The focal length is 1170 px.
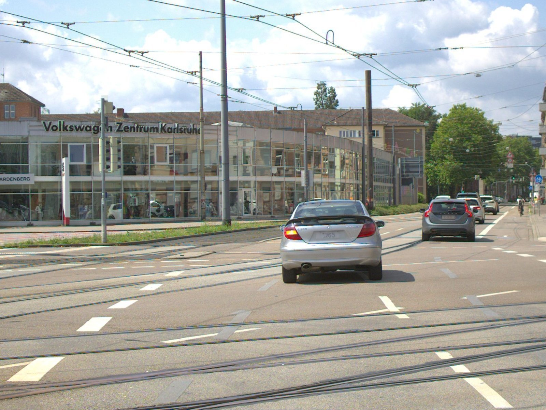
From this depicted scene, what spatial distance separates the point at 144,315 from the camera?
1431 cm

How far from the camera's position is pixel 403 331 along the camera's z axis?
1253cm

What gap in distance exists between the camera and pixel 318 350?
36.5 feet

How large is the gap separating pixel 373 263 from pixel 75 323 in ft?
21.0

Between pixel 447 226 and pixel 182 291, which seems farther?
pixel 447 226

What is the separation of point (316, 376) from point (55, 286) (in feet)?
36.5

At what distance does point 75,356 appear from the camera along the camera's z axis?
10806 mm

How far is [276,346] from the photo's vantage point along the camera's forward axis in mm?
11374

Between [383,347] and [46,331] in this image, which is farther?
[46,331]

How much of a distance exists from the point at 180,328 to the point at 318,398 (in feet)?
16.8

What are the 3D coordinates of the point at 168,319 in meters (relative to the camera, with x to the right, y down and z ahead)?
(-1.25, 1.36, 13.97)

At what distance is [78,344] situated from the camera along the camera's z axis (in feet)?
38.5

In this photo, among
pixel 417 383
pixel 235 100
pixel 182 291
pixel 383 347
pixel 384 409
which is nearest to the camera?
pixel 384 409

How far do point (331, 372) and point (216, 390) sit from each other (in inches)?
47.1

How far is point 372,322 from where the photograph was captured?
13.6 metres

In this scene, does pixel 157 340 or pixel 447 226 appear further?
pixel 447 226

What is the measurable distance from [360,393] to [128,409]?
5.67 ft

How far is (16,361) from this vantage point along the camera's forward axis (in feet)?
34.6

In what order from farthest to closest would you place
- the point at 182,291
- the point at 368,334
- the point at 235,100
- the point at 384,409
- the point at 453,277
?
the point at 235,100
the point at 453,277
the point at 182,291
the point at 368,334
the point at 384,409

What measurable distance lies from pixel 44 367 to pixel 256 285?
29.8 feet

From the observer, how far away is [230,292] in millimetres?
17376

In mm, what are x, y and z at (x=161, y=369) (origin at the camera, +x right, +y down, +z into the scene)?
(-957, 1399, 10020)

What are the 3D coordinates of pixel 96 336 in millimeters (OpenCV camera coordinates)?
(-1874, 1377, 12374)
